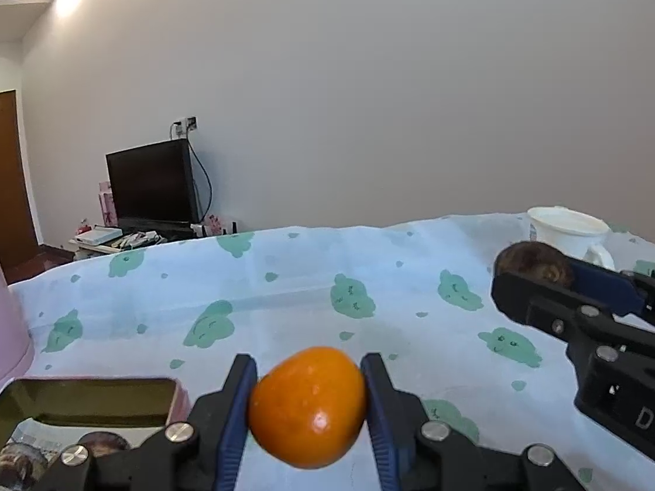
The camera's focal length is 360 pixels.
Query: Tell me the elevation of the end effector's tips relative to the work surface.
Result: roughly 3.7 inches
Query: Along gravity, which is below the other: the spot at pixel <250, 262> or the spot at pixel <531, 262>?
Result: the spot at pixel <250, 262>
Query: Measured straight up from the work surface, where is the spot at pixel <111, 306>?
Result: roughly 0.9 inches
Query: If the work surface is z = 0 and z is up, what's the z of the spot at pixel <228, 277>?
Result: roughly 1.2 inches
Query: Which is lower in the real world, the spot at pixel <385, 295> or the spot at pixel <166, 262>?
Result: the spot at pixel <385, 295>
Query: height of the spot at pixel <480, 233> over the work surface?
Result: roughly 1.8 inches
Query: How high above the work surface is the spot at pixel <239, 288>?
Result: roughly 0.8 inches
